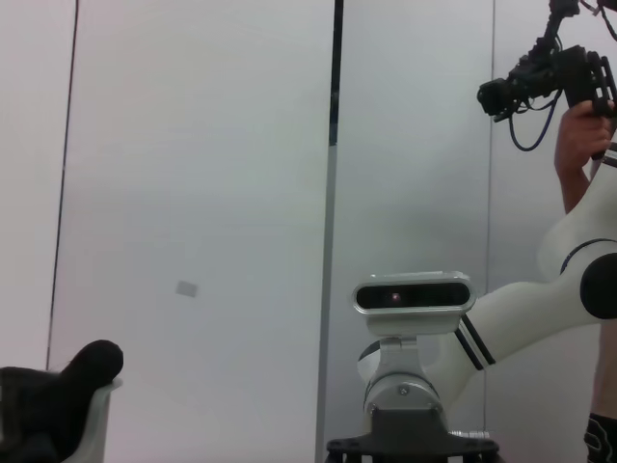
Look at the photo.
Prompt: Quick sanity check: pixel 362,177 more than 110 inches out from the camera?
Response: No.

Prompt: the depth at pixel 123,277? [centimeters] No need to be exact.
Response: 89 centimeters.

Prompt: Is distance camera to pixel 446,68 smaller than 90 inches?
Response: Yes.

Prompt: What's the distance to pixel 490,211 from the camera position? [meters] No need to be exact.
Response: 1.36 meters.

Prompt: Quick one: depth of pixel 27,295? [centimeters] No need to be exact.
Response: 86 centimeters.

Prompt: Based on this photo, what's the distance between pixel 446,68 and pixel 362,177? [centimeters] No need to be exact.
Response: 32 centimeters.

